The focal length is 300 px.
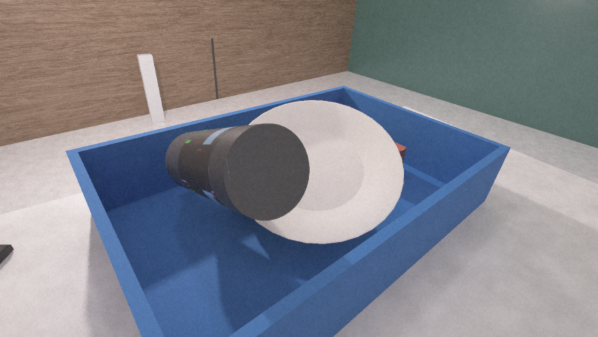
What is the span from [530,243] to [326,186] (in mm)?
359

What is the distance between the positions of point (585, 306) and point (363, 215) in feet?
1.05

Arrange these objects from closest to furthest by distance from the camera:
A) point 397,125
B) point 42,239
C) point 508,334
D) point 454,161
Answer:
point 508,334, point 42,239, point 454,161, point 397,125

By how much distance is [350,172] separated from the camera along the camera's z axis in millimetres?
487

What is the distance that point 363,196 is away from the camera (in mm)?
458

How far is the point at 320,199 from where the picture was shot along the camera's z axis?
0.46 meters

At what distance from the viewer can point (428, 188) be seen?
621 millimetres

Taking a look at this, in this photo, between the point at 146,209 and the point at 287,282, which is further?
the point at 146,209

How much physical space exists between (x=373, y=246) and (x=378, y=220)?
0.10m

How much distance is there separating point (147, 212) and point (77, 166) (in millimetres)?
135

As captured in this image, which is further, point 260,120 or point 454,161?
point 454,161

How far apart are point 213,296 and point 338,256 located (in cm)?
18.5

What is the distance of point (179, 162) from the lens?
1.214 feet

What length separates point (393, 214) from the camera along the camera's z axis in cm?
54.7

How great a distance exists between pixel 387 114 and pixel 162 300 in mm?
566

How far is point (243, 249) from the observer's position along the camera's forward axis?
1.510ft

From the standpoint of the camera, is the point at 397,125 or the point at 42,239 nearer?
the point at 42,239

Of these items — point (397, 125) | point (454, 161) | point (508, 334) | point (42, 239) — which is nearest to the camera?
point (508, 334)

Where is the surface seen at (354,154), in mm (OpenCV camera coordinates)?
(92, -23, 507)

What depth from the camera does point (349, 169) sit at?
490mm

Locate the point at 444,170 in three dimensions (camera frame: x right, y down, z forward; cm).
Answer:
(30.1, 0.5, 63.3)

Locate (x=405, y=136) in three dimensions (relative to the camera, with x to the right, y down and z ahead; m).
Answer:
(0.237, -0.072, 0.678)

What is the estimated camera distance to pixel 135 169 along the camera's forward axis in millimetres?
513
